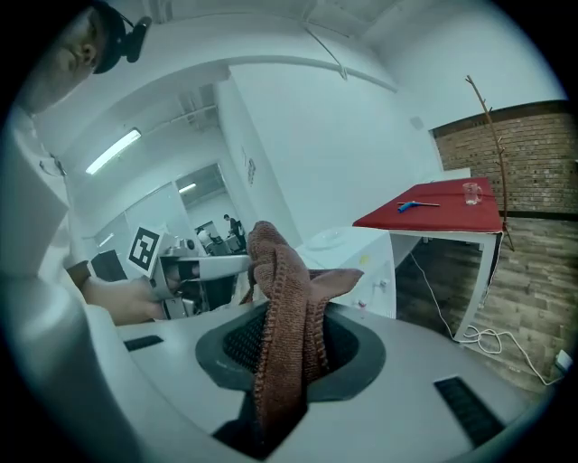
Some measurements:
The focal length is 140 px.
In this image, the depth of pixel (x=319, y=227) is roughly 803 mm.
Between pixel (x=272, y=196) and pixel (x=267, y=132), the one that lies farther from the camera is pixel (x=272, y=196).
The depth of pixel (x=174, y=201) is 2040 mm.
